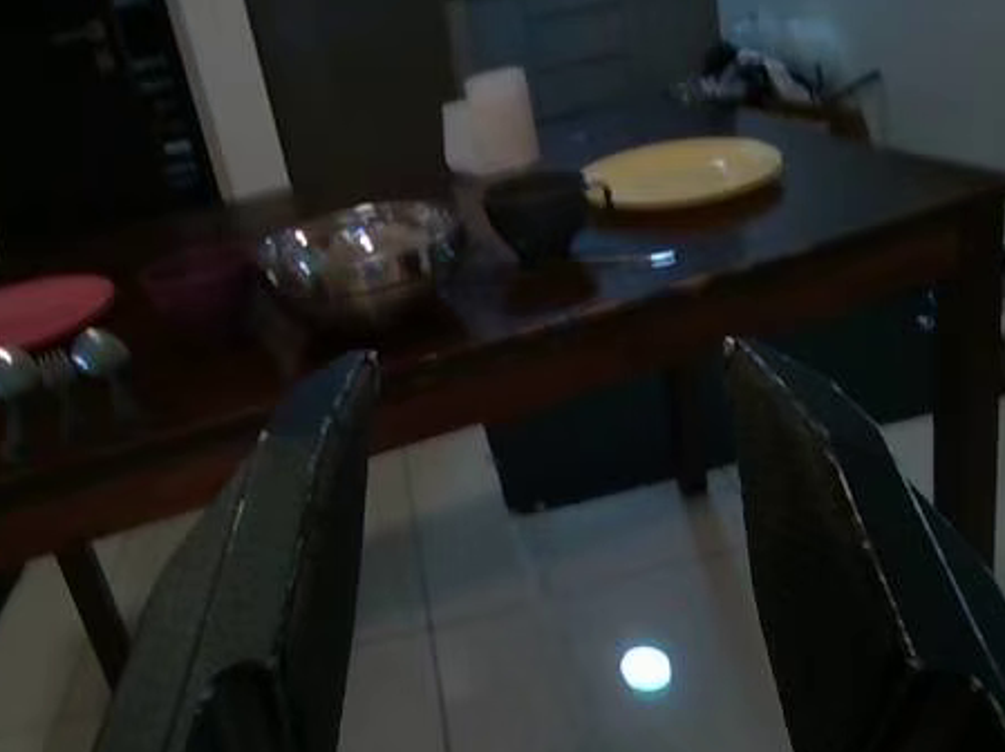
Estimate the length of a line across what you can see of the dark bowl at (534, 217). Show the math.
Actual size: about 8.0 cm
Edge pixels: (496, 228), (589, 204)
Apparent size = sqrt((589 - 496)^2 + (228 - 204)^2) = 96 px
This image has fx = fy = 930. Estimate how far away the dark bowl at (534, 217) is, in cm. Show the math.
Depth = focal length * actual size / apparent size = 930 * 8.0 / 96 = 77.5 cm
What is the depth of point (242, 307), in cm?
75.9
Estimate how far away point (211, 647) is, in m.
0.067
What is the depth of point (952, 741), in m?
0.067
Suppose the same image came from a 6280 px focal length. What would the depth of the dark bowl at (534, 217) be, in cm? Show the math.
Depth = focal length * actual size / apparent size = 6280 * 8.0 / 96 = 523.3 cm
